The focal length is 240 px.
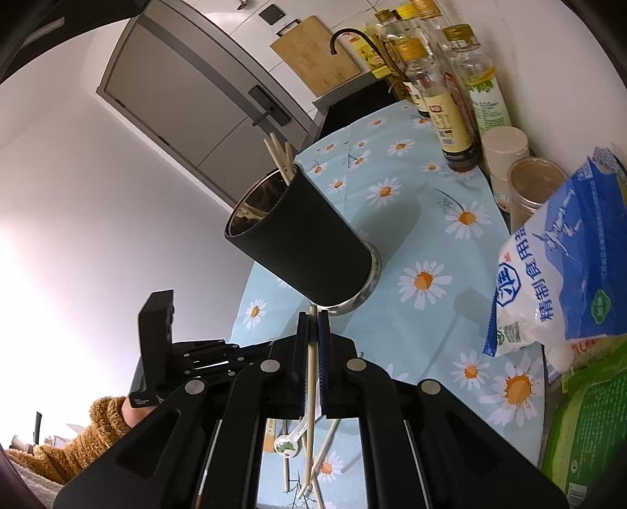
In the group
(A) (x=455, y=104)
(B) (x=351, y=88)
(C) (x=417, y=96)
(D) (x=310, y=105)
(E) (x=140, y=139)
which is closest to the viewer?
(A) (x=455, y=104)

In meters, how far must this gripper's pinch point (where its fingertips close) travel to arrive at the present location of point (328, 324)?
0.024

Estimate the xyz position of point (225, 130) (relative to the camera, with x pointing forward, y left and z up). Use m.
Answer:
(1.215, 0.502, 0.766)

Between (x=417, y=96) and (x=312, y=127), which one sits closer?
(x=417, y=96)

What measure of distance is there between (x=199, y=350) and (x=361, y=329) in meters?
0.197

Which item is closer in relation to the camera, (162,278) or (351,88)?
(351,88)

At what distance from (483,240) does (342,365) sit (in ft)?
0.772

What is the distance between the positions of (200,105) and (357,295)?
4.612 feet

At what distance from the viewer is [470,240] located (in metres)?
0.230

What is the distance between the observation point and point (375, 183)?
0.403m

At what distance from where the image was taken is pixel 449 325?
0.202 m

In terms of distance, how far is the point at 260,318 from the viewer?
39.7 cm

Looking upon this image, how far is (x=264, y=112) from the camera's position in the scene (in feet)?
3.597

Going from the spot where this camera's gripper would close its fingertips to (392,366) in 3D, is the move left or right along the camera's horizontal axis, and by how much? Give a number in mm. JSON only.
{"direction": "right", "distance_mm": 82}

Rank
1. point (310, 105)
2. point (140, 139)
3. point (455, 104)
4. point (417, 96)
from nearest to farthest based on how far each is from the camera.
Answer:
1. point (455, 104)
2. point (417, 96)
3. point (310, 105)
4. point (140, 139)

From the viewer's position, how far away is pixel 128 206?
113.8 centimetres

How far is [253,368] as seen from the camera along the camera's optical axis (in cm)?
7.6

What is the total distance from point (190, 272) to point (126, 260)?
0.447 meters

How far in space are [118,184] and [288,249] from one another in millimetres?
1525

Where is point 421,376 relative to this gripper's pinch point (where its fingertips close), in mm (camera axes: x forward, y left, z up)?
(63, -104, -74)

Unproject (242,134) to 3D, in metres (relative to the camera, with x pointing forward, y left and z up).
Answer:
(1.230, 0.397, 0.735)

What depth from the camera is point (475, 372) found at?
0.523 feet

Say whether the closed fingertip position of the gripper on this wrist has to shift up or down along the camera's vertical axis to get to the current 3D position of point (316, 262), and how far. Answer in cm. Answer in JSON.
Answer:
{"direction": "up", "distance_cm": 3.4}

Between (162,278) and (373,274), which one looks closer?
(373,274)

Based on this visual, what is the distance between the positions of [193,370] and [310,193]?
0.218 metres

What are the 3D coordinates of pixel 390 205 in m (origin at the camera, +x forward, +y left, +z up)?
(0.347, -0.121, 0.083)

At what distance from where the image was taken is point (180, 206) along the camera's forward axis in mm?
1445
